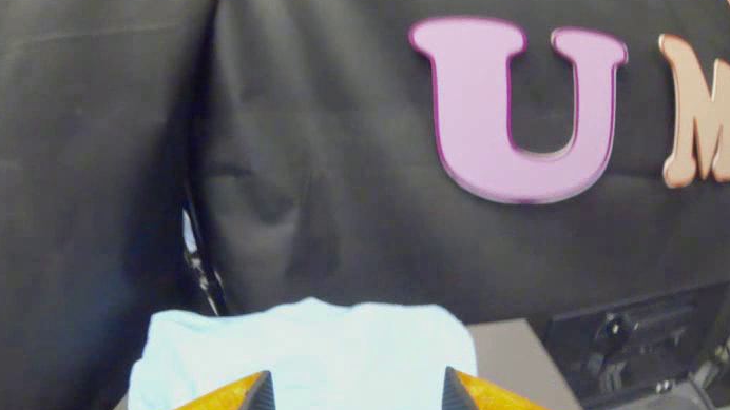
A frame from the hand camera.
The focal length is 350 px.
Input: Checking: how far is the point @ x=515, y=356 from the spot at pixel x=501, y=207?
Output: 27.3 centimeters
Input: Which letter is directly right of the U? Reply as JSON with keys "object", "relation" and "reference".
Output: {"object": "letter M", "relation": "right of", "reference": "letter U"}
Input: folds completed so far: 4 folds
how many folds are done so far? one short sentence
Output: 4 folds have been completed so far.
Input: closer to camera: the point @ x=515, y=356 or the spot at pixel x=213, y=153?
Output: The point @ x=515, y=356
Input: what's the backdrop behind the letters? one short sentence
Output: The letters are against a dark, wrinkled sheet of material.
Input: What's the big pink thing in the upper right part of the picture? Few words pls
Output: a pink letter U
